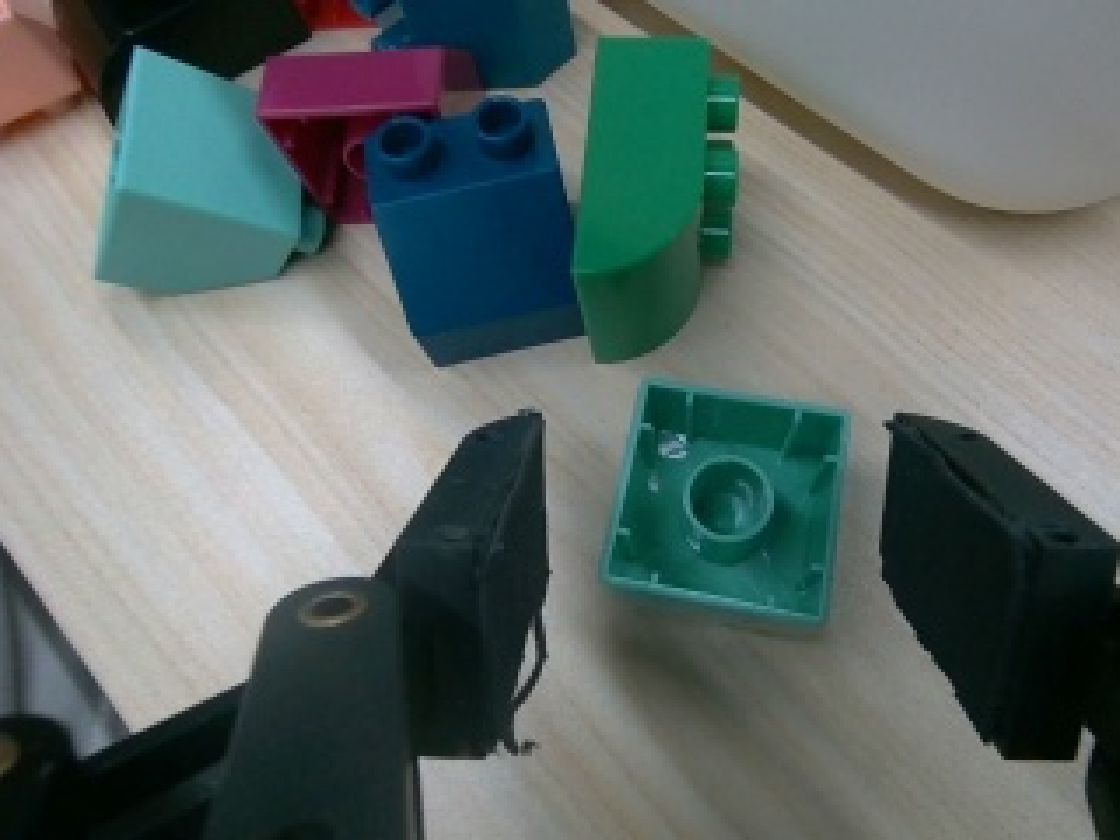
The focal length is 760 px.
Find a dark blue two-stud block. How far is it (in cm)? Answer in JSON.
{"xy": [474, 225], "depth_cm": 12.5}
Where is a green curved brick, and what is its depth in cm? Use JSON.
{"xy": [645, 194], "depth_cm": 11.8}
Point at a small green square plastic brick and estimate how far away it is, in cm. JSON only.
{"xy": [722, 509], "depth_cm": 11.9}
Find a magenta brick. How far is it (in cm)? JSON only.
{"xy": [344, 96], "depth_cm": 12.8}
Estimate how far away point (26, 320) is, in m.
0.152
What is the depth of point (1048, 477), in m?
0.130
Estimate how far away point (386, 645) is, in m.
0.061
